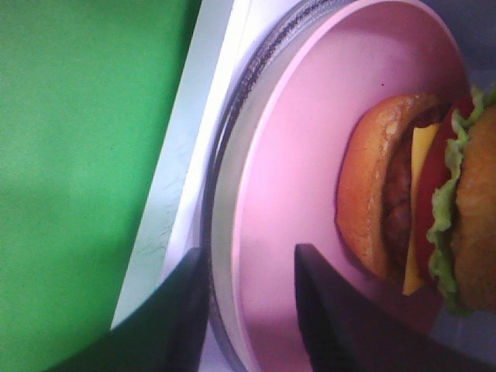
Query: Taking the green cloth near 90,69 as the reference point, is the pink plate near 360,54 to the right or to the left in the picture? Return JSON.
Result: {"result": "right"}
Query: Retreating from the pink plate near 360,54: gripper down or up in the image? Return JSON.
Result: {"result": "down"}
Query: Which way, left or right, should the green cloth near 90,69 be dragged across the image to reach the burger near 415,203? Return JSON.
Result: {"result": "right"}
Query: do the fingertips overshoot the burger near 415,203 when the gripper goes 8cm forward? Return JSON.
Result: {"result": true}
